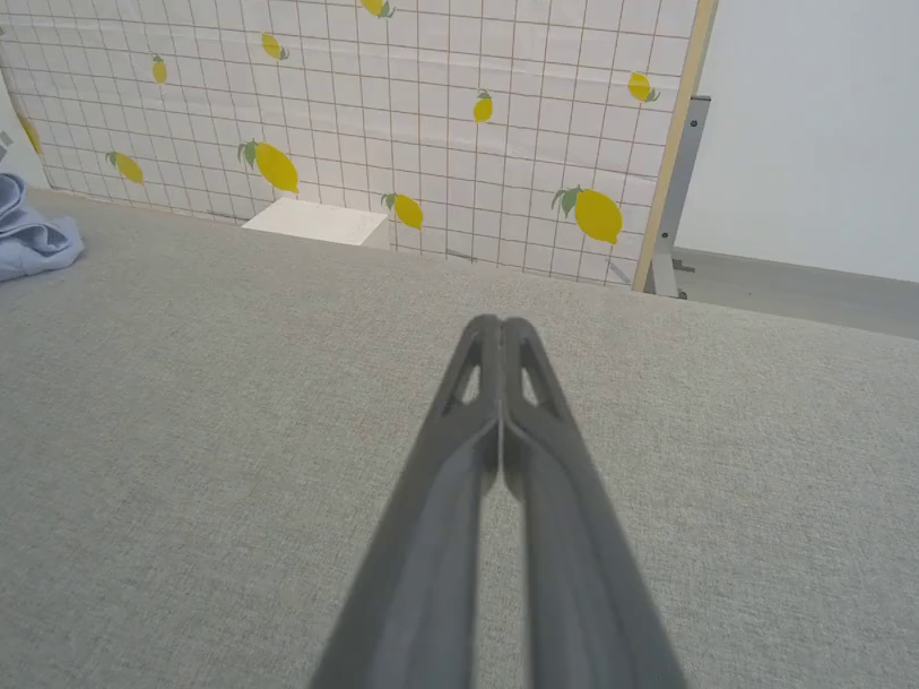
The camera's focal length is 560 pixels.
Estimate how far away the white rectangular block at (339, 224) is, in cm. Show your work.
Real size ≈ 23.7 cm
Edge pixels: (260, 212), (388, 232)
Size in pixels = sqrt((388 - 260)^2 + (232 - 212)^2) = 130 px
Distance from the camera = focal length * real size / size in pixels = 560 * 23.7 / 130 = 102.1 cm
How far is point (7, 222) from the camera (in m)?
0.403
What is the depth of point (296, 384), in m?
0.320
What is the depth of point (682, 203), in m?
1.052
